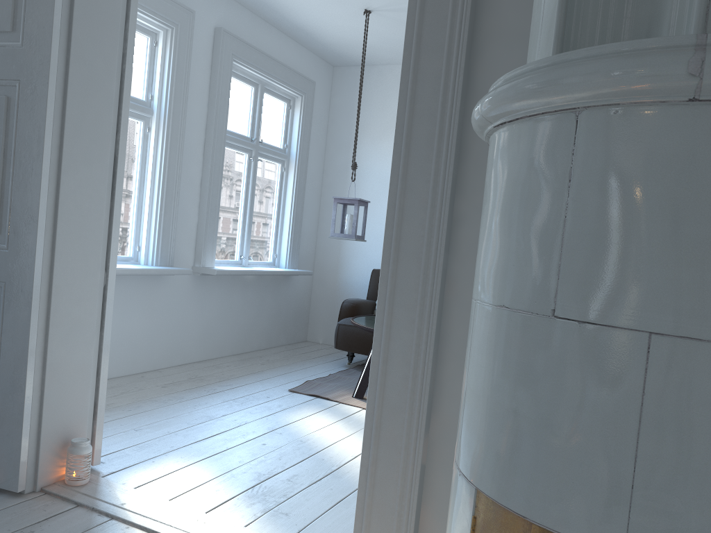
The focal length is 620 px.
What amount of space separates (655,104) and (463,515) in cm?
74

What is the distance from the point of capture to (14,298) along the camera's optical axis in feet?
7.20

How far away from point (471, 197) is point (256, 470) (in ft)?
5.59

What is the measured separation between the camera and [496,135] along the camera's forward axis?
1.12 m

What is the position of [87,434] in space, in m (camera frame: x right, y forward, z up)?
(-1.08, 2.48, -0.63)

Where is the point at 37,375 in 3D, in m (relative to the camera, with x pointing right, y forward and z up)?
(-1.16, 2.25, -0.36)

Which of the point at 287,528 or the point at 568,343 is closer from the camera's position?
the point at 568,343

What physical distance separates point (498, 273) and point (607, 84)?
0.34m

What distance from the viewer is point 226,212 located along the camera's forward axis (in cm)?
507

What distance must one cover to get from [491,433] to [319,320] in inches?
209

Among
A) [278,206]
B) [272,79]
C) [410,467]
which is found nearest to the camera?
[410,467]

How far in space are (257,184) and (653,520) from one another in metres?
4.89

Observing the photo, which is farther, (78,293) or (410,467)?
(78,293)

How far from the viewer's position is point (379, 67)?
237 inches

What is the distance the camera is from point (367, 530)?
1.66 meters

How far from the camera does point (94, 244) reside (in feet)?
7.84

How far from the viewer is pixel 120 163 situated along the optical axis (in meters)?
2.46

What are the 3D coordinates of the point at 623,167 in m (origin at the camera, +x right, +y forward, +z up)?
(0.38, 0.86, 0.15)

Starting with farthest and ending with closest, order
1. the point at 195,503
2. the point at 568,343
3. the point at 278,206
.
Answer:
the point at 278,206
the point at 195,503
the point at 568,343

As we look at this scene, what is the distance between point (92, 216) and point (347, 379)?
268 centimetres

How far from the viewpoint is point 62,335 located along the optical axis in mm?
2305

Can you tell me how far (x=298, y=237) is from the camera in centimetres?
587

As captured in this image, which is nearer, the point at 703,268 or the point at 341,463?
the point at 703,268
